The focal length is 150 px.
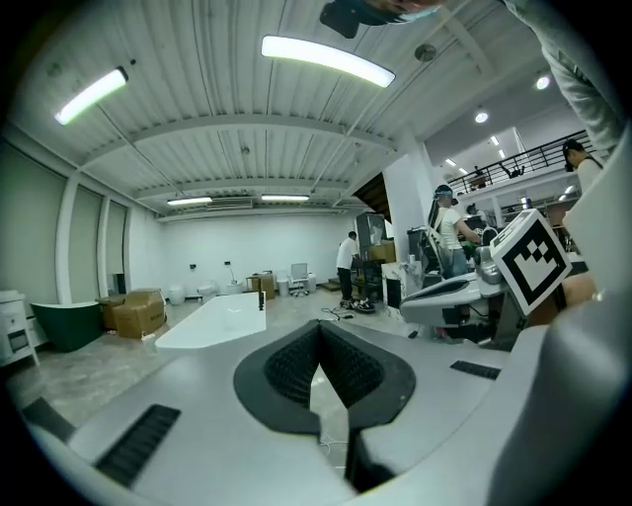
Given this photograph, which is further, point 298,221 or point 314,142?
point 298,221

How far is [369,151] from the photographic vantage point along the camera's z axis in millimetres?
2528

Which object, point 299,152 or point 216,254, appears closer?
point 299,152

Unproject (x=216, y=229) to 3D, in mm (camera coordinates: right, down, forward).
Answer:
(-3183, -637, 4171)

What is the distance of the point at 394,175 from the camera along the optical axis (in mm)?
2788

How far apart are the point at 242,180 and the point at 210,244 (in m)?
2.411

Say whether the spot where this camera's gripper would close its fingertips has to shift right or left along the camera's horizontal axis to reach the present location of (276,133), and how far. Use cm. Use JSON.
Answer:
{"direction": "left", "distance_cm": 64.1}

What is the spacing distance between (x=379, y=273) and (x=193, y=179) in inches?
175.57

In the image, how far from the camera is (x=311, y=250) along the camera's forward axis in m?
5.093

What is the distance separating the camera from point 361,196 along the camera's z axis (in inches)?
166.49

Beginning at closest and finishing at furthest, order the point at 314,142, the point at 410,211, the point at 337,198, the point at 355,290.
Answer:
the point at 314,142 → the point at 410,211 → the point at 355,290 → the point at 337,198

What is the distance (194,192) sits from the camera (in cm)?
290.4

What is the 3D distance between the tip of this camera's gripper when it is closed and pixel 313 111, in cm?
239.9

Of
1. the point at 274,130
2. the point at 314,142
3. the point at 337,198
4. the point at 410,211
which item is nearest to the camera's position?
the point at 274,130

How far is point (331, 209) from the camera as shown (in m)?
5.033

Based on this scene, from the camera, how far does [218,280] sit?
4121 mm

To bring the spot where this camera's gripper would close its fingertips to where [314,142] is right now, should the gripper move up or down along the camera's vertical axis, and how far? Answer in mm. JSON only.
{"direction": "up", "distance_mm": 1870}

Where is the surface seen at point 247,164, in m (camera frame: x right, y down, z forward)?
(-1.399, -1.688, 2.571)

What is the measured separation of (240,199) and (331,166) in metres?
2.569

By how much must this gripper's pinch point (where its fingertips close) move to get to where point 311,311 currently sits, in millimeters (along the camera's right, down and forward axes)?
(-140, 1143, 2675)

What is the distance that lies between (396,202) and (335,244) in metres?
2.875

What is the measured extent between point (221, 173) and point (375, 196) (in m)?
3.909

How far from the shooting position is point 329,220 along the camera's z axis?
534.3 cm

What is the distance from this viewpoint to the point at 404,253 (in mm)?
2725

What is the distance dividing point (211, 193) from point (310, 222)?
10.348 ft

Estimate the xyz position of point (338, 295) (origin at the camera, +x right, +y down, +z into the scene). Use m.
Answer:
(0.502, 1.166, 3.700)

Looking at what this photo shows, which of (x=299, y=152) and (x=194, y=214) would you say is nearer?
(x=299, y=152)
